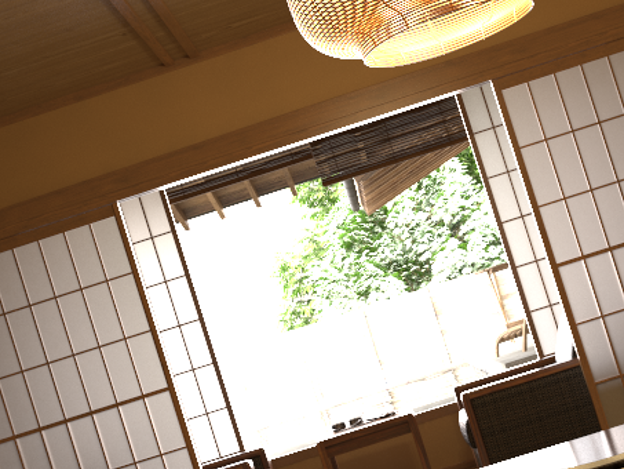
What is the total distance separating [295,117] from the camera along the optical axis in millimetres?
5915

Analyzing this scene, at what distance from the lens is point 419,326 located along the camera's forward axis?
13.5 m

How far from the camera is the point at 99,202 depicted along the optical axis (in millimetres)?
5957

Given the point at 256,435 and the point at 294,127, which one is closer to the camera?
the point at 294,127

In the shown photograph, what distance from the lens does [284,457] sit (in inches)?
294

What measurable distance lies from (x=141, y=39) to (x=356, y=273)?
12511 millimetres

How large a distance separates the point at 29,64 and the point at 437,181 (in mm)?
13877

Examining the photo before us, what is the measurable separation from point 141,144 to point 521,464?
8.63ft

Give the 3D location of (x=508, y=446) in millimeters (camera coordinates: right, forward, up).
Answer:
(995, 6090, -1066)

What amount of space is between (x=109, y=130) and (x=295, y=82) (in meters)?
0.93

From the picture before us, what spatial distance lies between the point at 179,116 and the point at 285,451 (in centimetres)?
300

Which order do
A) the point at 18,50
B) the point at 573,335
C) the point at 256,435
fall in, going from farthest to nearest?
the point at 256,435 → the point at 573,335 → the point at 18,50

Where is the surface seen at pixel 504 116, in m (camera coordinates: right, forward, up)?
(0.92, 5.89, 0.56)

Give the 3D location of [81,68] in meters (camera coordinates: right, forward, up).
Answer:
(-1.04, 5.64, 0.75)

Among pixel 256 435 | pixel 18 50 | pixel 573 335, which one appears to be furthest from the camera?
pixel 256 435

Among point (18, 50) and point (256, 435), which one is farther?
point (256, 435)

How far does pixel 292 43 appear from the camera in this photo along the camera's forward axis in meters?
5.96

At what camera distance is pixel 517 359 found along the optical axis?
8476 mm

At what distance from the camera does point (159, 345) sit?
5906mm

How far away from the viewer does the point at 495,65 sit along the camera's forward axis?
19.3 ft

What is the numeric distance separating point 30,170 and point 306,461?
262 cm

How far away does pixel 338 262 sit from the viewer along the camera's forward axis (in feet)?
63.2
